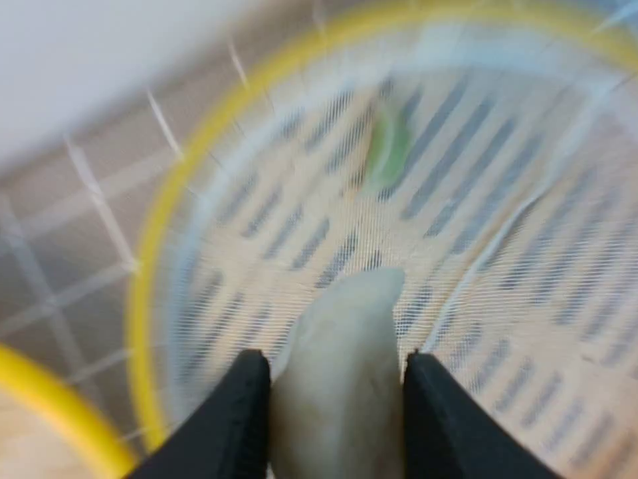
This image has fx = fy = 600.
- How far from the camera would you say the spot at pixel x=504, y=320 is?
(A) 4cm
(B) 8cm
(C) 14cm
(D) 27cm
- D
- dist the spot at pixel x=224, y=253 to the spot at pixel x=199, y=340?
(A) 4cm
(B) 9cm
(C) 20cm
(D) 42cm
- A
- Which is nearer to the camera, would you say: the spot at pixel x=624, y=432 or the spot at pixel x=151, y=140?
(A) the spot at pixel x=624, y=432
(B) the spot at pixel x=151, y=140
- A
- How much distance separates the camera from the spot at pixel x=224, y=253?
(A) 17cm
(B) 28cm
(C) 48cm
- B
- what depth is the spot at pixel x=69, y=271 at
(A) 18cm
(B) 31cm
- B
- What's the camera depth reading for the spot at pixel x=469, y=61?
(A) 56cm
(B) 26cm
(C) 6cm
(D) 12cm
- B
